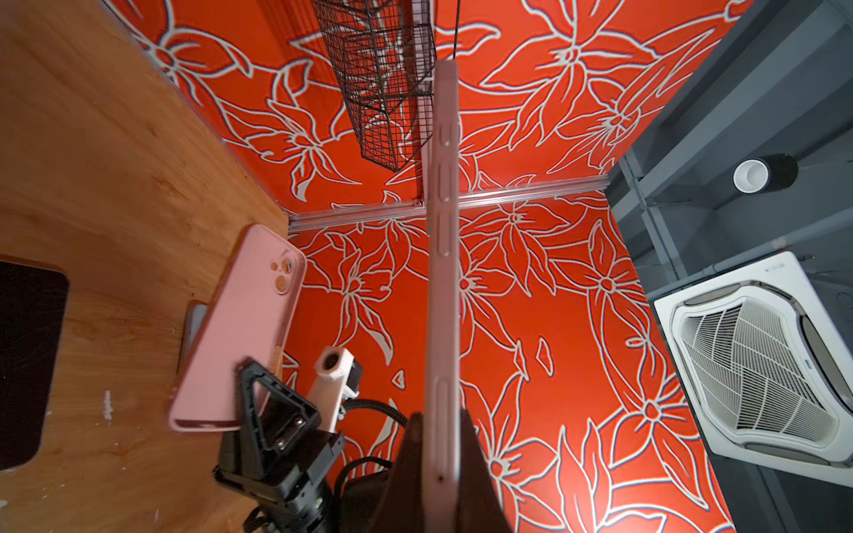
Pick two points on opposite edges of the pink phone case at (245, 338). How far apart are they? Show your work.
Actual size ≈ 7.1 cm
Endpoints: (203, 320), (279, 354)
Size in pixels = √((279 − 203)² + (354 − 320)²) = 83 px
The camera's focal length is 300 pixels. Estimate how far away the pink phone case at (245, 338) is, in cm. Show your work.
Distance = focal length × actual size / size in pixels = 300 × 7.1 / 83 = 25.7 cm
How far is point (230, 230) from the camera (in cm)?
54.8
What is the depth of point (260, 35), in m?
0.441
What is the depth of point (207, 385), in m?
0.216
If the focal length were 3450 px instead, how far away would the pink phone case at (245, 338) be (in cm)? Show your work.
Distance = focal length × actual size / size in pixels = 3450 × 7.1 / 83 = 295.1 cm
